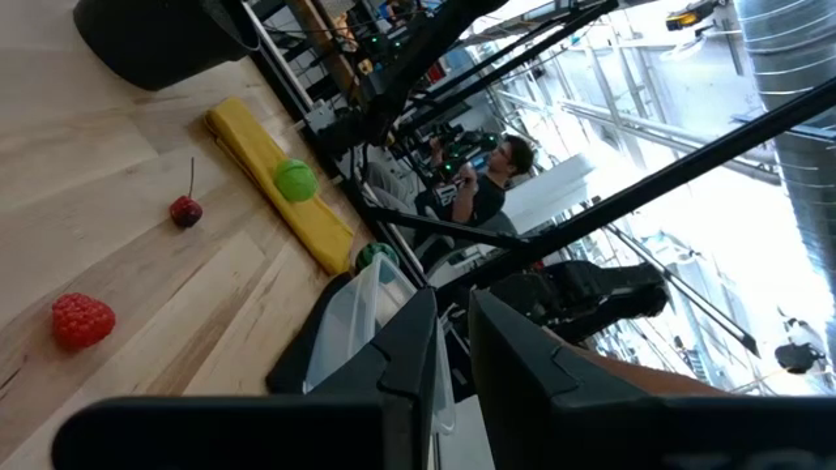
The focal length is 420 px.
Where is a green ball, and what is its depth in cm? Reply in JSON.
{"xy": [294, 178], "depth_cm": 49.6}
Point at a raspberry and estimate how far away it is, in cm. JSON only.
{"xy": [82, 315], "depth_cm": 20.4}
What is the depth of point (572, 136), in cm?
491.6
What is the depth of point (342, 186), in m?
0.758
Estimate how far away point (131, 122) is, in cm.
33.3
